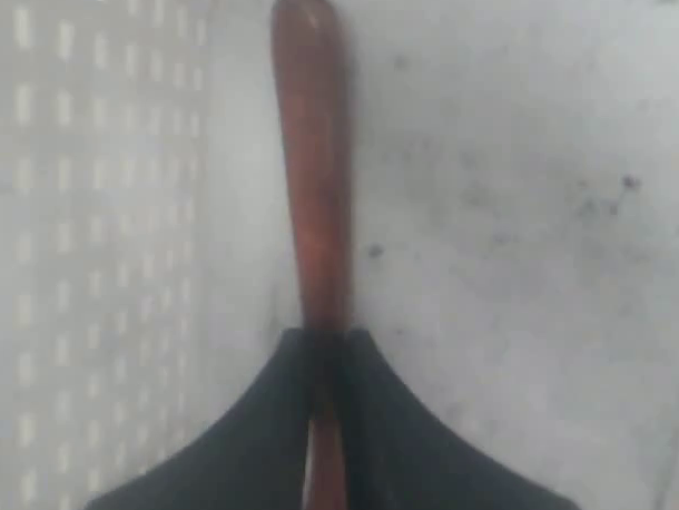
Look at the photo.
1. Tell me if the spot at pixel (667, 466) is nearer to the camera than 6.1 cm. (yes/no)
No.
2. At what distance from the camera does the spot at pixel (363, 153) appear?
The depth is 13 cm.
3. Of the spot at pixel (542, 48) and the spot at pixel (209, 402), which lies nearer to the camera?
The spot at pixel (542, 48) is closer to the camera.
